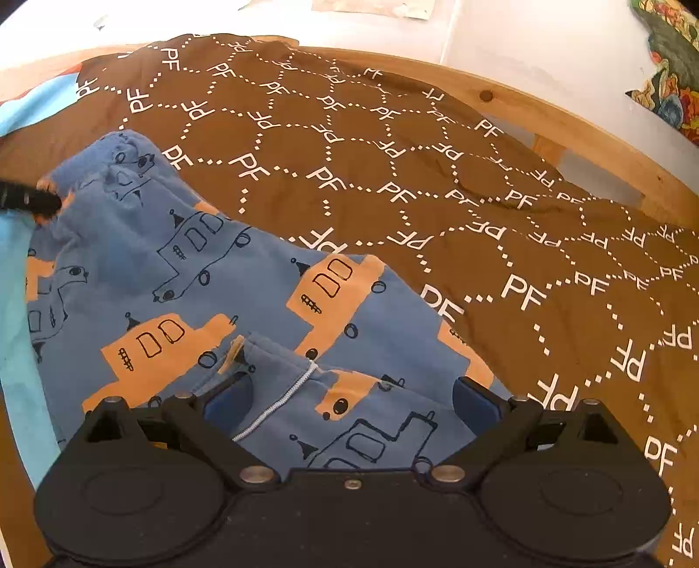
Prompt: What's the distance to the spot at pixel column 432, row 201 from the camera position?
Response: About 30.2 centimetres.

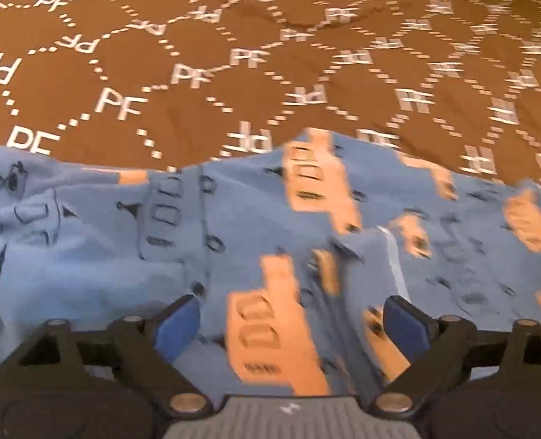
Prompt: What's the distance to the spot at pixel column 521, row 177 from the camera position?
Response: About 25.9 centimetres.

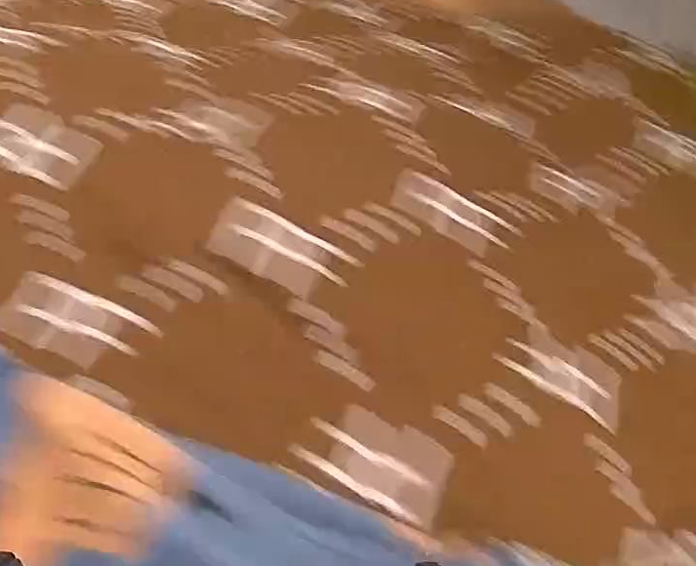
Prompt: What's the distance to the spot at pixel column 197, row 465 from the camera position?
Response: About 18.4 centimetres.

